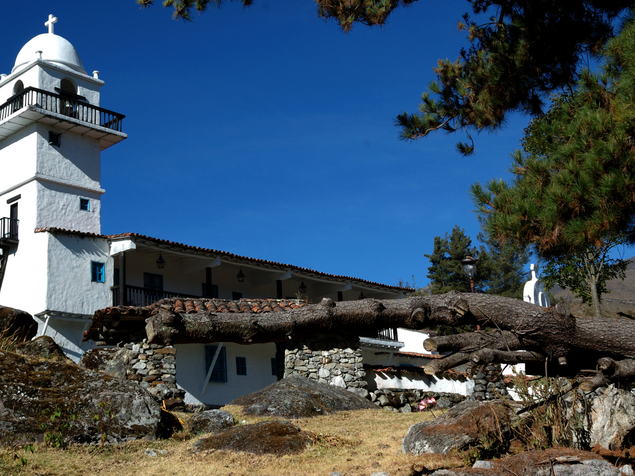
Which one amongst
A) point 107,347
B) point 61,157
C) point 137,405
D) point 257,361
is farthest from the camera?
point 61,157

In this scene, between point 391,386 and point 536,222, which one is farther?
point 391,386

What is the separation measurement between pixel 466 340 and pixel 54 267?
1795 cm

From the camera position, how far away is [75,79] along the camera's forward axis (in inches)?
982

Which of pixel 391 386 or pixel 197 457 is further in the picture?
pixel 391 386

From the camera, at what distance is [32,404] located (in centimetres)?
836

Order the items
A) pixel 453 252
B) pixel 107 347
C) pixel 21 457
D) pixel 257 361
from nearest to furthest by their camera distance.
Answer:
pixel 21 457, pixel 107 347, pixel 257 361, pixel 453 252

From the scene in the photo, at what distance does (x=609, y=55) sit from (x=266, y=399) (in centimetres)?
816

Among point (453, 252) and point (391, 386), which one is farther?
point (453, 252)

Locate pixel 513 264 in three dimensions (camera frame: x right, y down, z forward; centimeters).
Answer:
(1526, 205, 4909)

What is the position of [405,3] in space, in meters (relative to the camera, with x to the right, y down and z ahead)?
(1.28, -3.40, 9.11)

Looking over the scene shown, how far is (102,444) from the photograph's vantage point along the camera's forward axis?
823 centimetres

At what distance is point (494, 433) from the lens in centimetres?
750

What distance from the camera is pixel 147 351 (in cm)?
1366

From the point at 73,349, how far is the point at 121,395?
13.1 metres

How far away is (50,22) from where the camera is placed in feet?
86.9

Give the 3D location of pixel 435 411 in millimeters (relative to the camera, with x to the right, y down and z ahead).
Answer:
(2656, 3906, 14087)

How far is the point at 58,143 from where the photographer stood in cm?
2357

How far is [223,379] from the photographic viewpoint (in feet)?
60.5

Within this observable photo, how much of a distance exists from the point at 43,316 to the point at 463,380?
43.9 feet

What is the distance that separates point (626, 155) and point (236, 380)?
46.9 feet

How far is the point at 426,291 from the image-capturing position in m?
46.6

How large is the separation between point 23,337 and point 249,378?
22.7 feet
